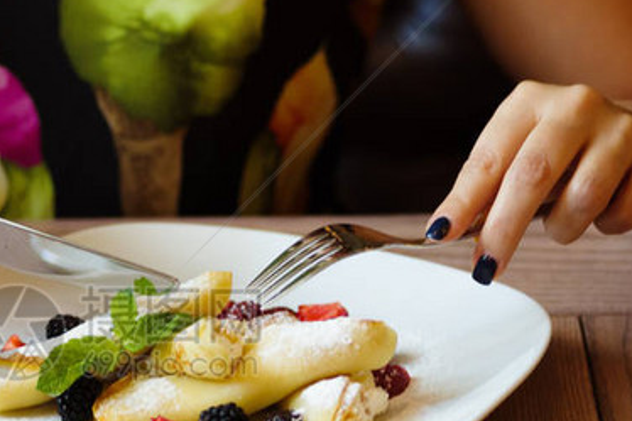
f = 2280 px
Give an estimate of the overall length of the crepe roll at (252, 374).
a. 13.1 centimetres b. 20.5 centimetres
a. 13.1 centimetres
What is the true 3D distance from the crepe roll at (252, 374) to the silver table knife at (7, 240)?
a. 15.4 centimetres b. 41.4 centimetres c. 67.8 centimetres d. 25.2 centimetres
a. 15.4 centimetres
What distance is the silver table knife at (7, 240) from the camera at?
a. 362.5 centimetres b. 106.0 centimetres c. 240.6 centimetres d. 159.7 centimetres
b. 106.0 centimetres
